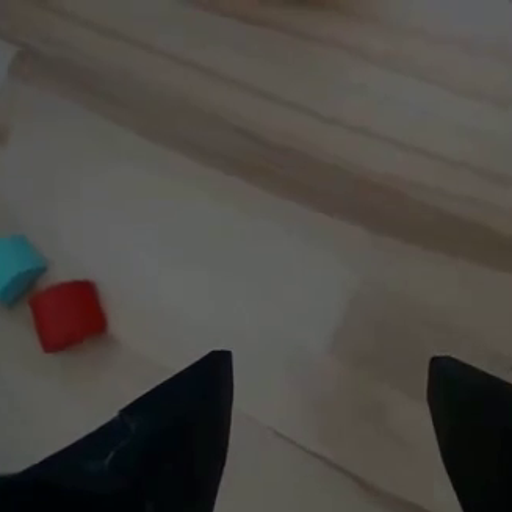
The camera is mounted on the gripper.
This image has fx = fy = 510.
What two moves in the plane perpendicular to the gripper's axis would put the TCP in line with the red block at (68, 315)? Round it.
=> 13cm to the left; 6cm down.
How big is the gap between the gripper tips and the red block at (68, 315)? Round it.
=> About 21cm.
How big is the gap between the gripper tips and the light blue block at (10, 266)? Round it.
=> About 25cm.
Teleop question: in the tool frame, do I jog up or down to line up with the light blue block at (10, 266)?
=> Down.
